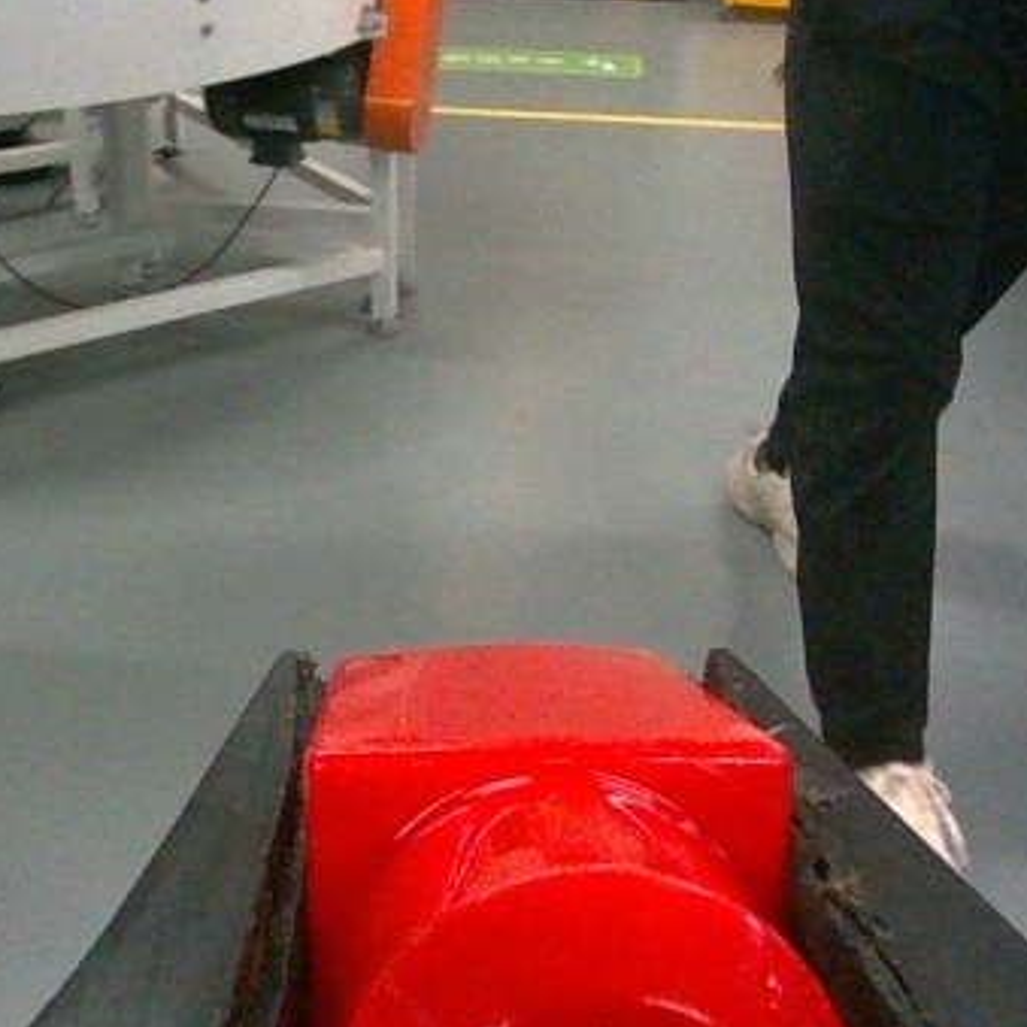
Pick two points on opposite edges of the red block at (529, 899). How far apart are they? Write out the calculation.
True size ~ 3.2 cm
Edges: (310, 899), (783, 899)
Size in pixels = 783 - 310 = 473 px
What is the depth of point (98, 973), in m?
0.07
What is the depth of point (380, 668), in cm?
9.5
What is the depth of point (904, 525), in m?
1.27
